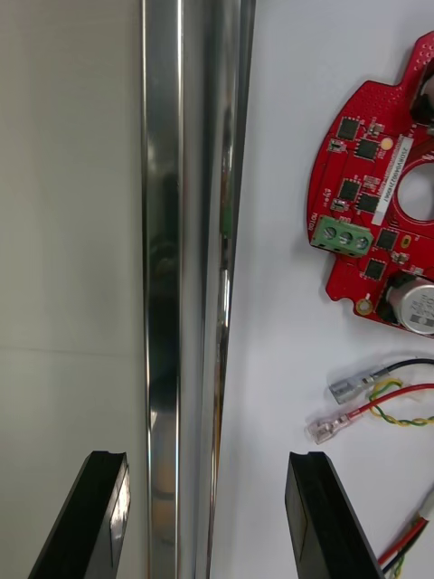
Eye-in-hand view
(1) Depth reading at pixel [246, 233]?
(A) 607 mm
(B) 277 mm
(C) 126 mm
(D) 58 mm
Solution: C
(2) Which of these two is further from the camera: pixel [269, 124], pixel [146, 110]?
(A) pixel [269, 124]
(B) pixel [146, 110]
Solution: A
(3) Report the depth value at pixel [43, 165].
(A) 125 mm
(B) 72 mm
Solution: A
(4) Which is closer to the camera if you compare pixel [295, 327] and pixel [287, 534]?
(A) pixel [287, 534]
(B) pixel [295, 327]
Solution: B
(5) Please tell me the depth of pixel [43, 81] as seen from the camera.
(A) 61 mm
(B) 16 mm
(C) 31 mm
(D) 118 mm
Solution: D
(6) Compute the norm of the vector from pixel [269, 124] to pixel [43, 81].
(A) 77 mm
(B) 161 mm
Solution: A
